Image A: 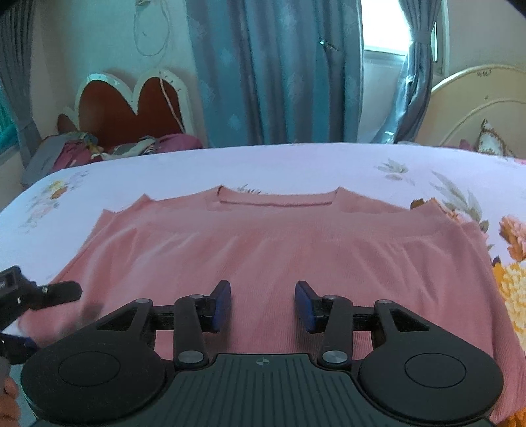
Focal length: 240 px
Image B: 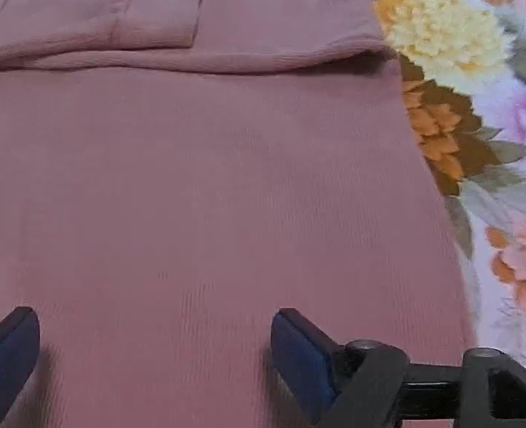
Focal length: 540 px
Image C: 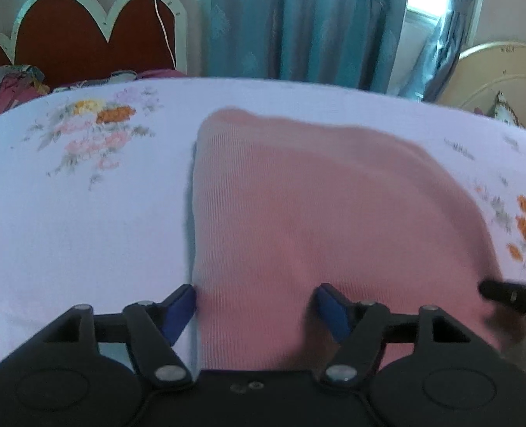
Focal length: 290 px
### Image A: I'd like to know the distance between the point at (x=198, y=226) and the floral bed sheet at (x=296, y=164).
0.198 m

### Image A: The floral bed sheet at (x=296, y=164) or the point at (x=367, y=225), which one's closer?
the point at (x=367, y=225)

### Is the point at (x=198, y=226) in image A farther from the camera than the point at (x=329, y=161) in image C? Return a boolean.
true

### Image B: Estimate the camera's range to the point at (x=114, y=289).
0.204 m

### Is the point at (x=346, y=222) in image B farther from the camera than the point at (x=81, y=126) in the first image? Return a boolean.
false

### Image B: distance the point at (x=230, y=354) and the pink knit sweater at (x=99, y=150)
0.125 m

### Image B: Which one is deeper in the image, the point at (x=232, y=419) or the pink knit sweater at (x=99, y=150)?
the pink knit sweater at (x=99, y=150)

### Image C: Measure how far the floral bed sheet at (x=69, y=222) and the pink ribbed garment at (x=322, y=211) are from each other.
0.200 m

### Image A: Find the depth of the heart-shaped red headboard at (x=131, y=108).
1.299 m

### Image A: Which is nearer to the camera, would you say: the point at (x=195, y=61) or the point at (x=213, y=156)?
the point at (x=213, y=156)

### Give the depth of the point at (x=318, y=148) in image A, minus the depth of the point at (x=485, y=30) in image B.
0.073 m

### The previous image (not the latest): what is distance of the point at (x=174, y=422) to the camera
0.170 m

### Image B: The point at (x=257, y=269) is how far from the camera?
0.214 m

